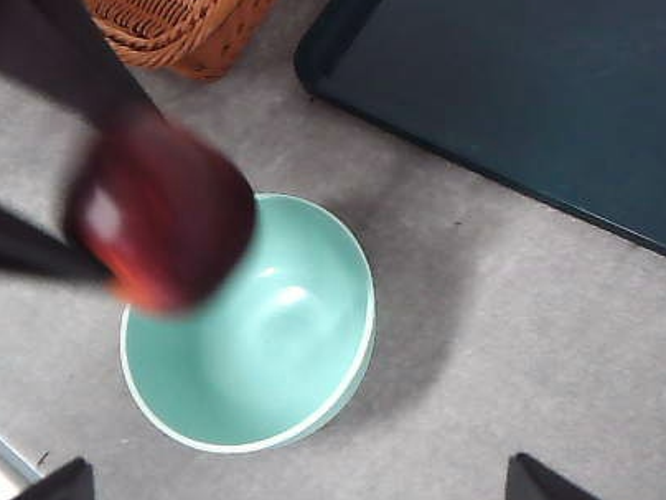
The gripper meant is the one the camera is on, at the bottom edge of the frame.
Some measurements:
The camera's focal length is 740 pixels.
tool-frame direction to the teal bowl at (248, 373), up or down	down
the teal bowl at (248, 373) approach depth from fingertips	0.227 metres
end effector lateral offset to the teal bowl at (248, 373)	0.026 metres to the left
